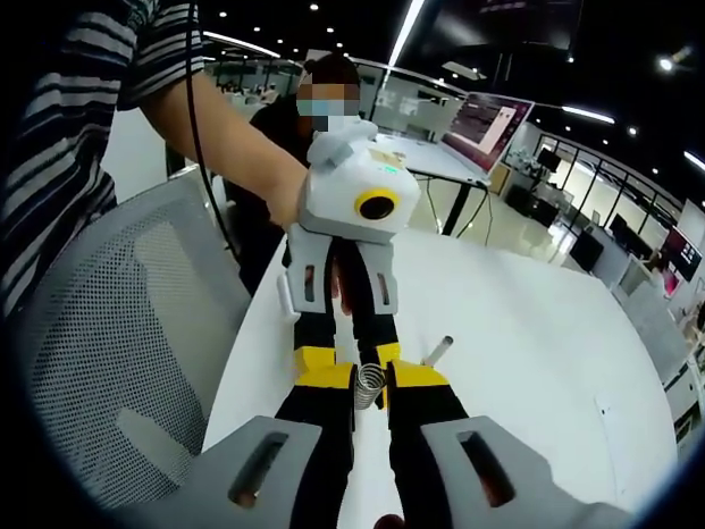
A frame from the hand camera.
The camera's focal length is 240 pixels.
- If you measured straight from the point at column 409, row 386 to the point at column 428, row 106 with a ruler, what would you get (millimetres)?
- 5576 mm
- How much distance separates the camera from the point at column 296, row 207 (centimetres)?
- 18.7 cm
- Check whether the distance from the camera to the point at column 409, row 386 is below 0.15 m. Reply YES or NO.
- YES
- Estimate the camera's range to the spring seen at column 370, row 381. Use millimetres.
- 113 mm
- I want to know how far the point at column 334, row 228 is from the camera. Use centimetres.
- 16.7 cm
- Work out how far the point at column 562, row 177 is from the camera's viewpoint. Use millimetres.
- 3429 mm
